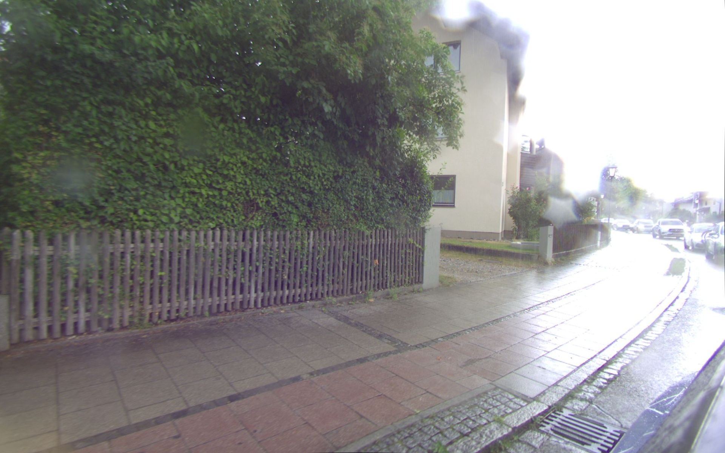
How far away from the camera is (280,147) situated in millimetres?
5148

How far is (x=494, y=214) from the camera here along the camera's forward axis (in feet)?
53.2

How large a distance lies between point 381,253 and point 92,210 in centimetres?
405

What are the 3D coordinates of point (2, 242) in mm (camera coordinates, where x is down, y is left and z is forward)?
(174, 3142, 3311)

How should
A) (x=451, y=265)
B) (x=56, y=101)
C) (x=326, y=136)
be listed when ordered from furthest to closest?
1. (x=451, y=265)
2. (x=326, y=136)
3. (x=56, y=101)

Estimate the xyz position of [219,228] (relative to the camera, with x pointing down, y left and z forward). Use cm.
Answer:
(7, 165, 449)

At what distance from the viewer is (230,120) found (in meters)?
4.54

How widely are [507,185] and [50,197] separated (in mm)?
19192

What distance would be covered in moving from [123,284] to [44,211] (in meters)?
0.99

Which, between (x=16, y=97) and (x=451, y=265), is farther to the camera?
(x=451, y=265)

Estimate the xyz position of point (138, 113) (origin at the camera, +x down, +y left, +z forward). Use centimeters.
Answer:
(-117, 245, 420)

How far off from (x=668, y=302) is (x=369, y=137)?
618 centimetres

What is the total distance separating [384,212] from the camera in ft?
21.0

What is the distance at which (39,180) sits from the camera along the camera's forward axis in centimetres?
345

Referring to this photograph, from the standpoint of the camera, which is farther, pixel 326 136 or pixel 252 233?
pixel 326 136

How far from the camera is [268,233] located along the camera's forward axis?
4.89 metres

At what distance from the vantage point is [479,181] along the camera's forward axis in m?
16.5

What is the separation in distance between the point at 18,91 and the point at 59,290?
182 centimetres

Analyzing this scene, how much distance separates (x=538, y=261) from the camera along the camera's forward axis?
1125 centimetres

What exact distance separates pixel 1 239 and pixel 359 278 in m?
4.57

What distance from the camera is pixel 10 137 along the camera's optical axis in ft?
11.6

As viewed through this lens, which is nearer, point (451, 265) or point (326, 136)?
point (326, 136)

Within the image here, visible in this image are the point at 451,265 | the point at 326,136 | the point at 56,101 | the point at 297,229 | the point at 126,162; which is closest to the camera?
the point at 56,101
